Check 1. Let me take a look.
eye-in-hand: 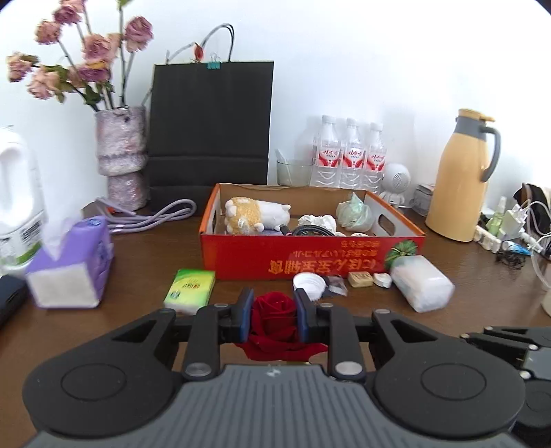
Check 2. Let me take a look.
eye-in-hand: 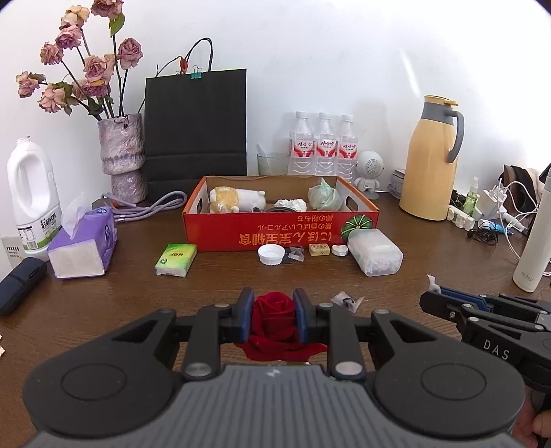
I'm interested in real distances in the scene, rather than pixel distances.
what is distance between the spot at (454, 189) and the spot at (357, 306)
~0.776 meters
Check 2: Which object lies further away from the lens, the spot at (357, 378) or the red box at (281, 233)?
The red box at (281, 233) sits farther back.
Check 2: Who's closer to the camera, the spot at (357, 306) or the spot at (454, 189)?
Going with the spot at (357, 306).
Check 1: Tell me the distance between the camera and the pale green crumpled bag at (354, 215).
Roughly 0.479 meters.
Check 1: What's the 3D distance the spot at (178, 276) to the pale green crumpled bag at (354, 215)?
About 0.337 meters apart.
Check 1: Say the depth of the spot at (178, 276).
It's 0.303 meters away.
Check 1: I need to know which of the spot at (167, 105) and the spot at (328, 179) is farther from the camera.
The more distant is the spot at (328, 179).
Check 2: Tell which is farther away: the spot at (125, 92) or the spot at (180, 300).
That's the spot at (125, 92).
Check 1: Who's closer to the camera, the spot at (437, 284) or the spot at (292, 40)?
The spot at (437, 284), by the look of it.
